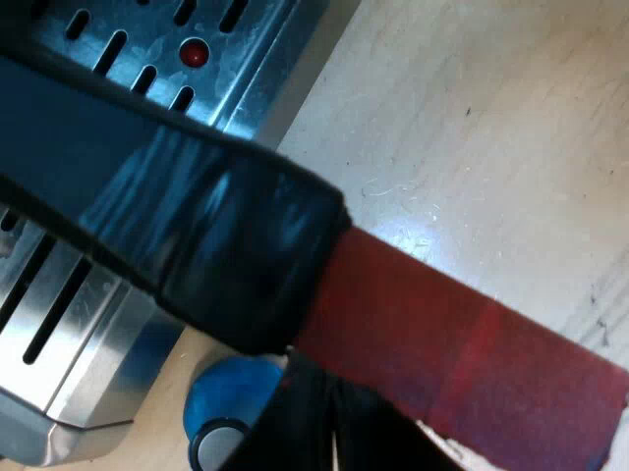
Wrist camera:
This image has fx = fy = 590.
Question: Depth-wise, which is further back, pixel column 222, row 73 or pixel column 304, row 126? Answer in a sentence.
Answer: Pixel column 304, row 126, it's more distant.

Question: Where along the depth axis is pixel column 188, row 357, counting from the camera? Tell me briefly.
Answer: Depth: 27.1 centimetres.

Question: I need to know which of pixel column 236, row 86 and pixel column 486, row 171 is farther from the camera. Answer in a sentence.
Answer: That would be pixel column 486, row 171.

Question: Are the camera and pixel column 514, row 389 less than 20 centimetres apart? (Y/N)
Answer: Y.

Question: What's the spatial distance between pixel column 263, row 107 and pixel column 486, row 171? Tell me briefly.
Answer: Around 11.6 centimetres.

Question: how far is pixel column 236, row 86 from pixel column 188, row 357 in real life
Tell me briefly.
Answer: Looks like 12.3 centimetres.

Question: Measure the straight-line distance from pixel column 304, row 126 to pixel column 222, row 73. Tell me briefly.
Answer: approx 6.4 centimetres

